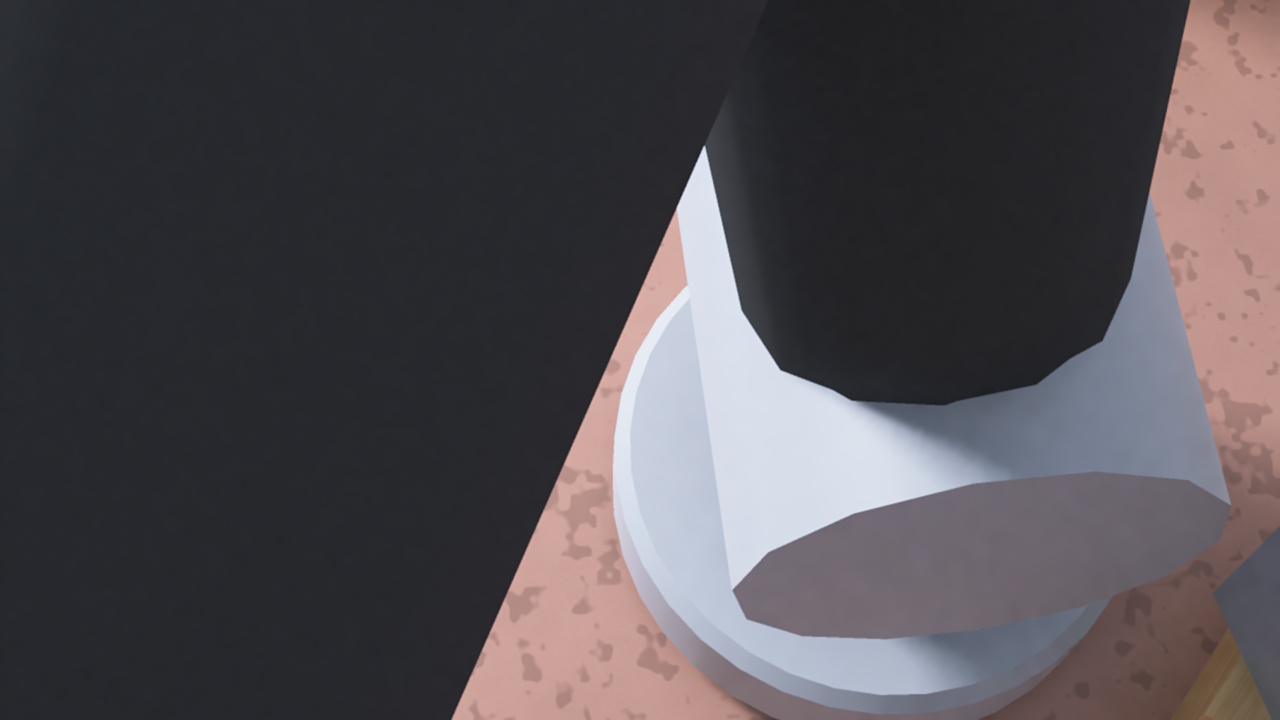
### Please tell me the depth of point <317, 222> as seen from the camera. Answer in mm. Roughly is fine. Reply in plain English.
About 145 mm.

### Please tell me the depth of point <1252, 159> as seen from the camera. Answer in mm. Roughly is fine. Reply in plain English.
About 600 mm.

### Please tell me the depth of point <579, 154> as seen from the camera. Answer in mm. Roughly is fine. Reply in plain English.
About 152 mm.

